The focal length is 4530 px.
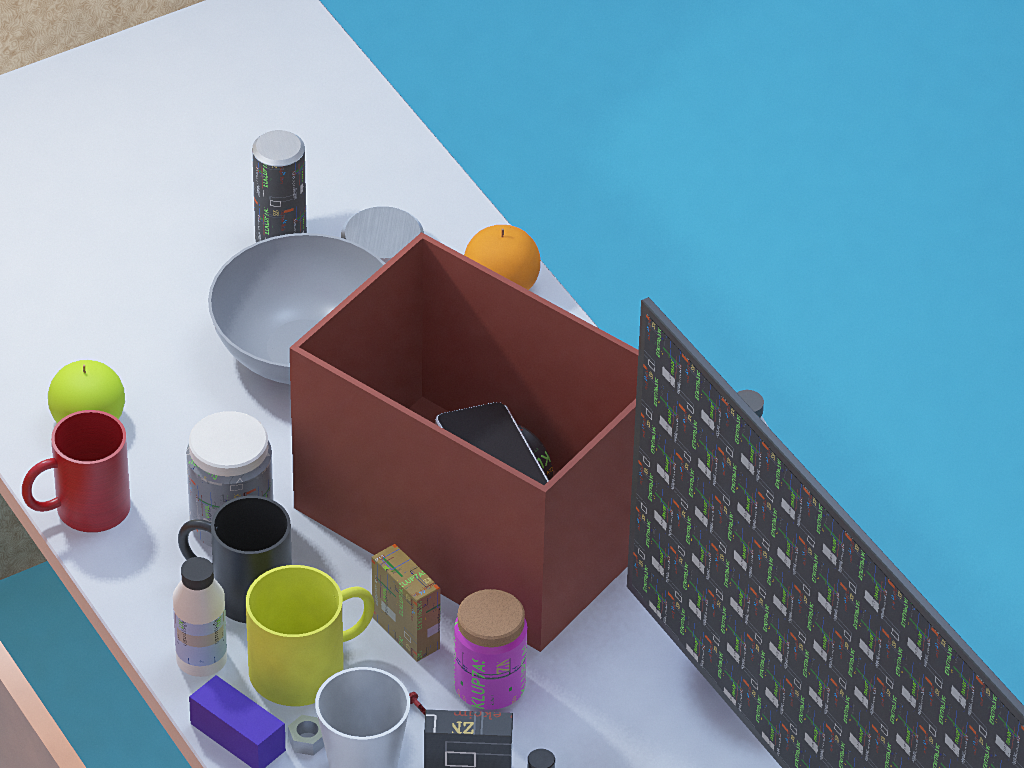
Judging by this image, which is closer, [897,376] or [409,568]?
[409,568]

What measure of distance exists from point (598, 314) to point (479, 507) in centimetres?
151.6

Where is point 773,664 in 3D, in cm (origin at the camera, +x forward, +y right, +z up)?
(391.8, 22.6, -24.2)

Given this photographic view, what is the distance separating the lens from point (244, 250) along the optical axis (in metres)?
4.55

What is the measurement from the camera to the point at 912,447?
553.6 centimetres

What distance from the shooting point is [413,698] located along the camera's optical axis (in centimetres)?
421.7

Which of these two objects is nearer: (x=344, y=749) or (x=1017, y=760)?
(x=1017, y=760)

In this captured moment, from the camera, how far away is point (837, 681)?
12.531 feet

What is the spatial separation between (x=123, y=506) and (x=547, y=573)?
444 mm

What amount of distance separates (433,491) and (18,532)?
3.968 ft

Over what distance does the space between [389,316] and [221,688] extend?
0.42 metres

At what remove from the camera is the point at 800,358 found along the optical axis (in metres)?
5.64

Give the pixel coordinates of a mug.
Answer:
(298, 632)

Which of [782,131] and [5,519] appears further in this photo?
[782,131]

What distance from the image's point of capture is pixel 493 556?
4.23 metres

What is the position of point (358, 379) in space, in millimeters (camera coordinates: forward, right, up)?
(4370, -148, 4)

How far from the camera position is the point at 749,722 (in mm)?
4010

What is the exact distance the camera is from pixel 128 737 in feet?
17.04
